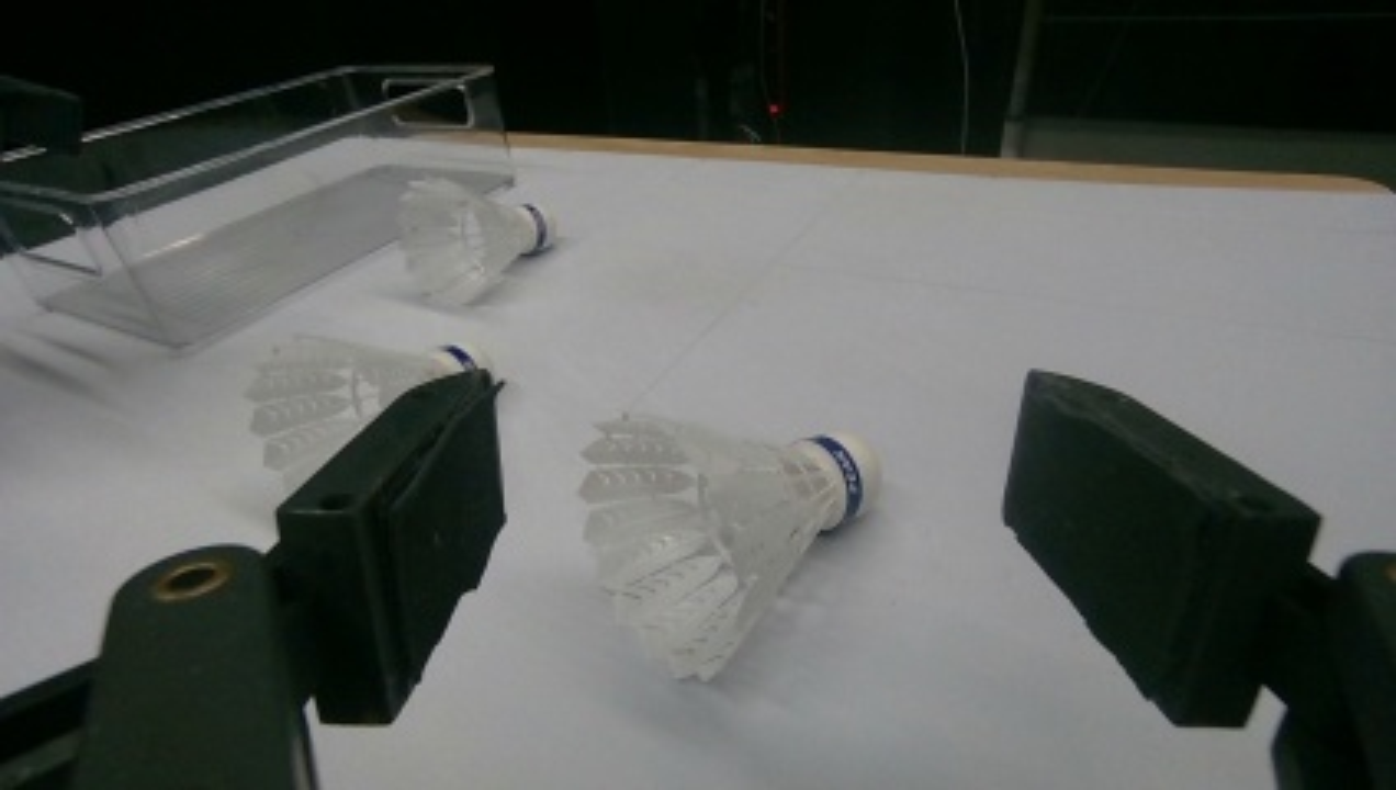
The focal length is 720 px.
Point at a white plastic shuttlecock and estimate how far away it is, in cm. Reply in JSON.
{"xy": [686, 580], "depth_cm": 19.6}
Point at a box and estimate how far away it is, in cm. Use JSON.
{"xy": [218, 199], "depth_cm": 33.1}
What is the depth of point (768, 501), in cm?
16.2
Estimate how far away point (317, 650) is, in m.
0.067
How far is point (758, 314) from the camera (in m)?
0.316
